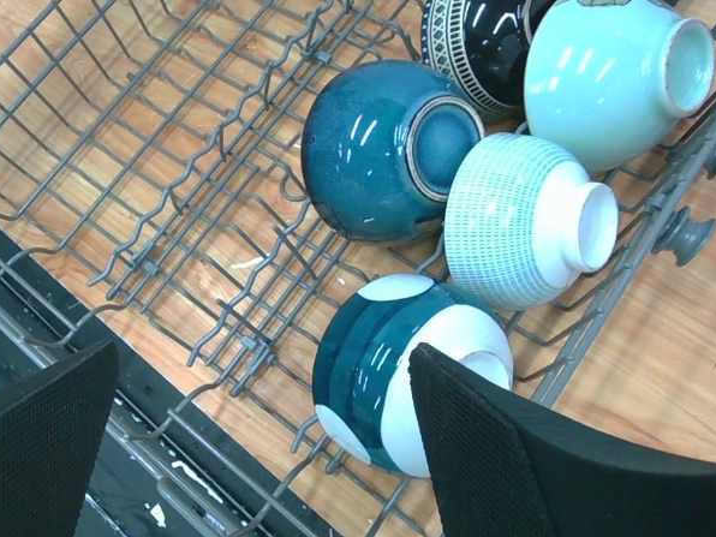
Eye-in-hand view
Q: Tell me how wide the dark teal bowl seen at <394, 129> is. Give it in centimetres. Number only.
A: 10
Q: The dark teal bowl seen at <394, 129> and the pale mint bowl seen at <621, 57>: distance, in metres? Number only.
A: 0.13
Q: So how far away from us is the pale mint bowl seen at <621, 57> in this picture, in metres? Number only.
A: 0.29
